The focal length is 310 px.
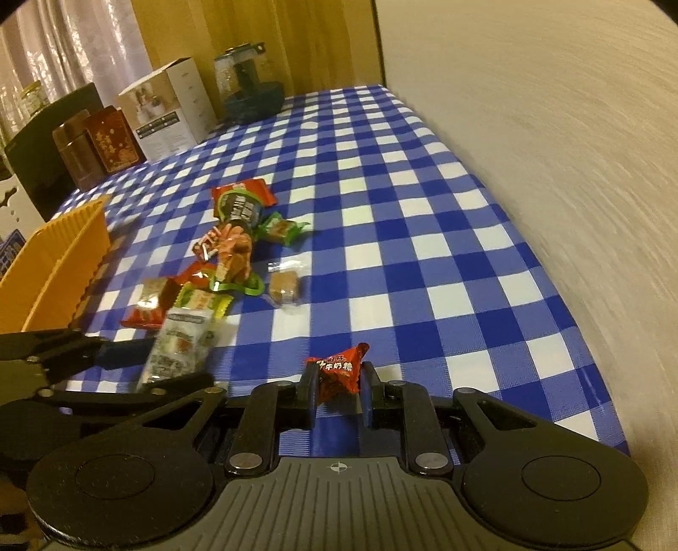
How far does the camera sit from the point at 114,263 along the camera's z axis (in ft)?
1.062

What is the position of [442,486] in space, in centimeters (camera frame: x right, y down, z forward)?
(1.9, 3.6, 4.9)

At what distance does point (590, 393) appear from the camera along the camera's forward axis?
5.56 inches

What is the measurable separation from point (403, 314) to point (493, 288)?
2.72 inches

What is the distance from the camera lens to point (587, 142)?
4.87 inches

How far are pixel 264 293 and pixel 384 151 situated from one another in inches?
9.62

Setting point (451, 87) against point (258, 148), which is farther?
point (258, 148)

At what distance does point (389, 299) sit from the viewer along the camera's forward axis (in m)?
0.218

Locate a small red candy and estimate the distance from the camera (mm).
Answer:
(339,371), 131 mm

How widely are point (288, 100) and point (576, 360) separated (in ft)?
2.273

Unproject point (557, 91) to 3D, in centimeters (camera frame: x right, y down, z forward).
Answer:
(13.7, -12.7, 13.1)

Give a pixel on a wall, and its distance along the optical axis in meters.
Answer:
(551, 126), 0.153 meters

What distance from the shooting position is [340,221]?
0.932 ft

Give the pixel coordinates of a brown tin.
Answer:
[76, 148]

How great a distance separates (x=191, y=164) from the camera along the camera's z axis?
1.526 feet

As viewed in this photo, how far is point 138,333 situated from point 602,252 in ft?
1.150

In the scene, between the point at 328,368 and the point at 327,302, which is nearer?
the point at 328,368

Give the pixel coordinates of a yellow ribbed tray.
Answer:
(64, 254)

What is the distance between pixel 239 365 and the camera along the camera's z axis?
20.3 centimetres

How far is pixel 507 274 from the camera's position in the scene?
21.2 centimetres

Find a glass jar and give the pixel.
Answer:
(250, 80)

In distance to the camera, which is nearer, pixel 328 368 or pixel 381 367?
pixel 328 368
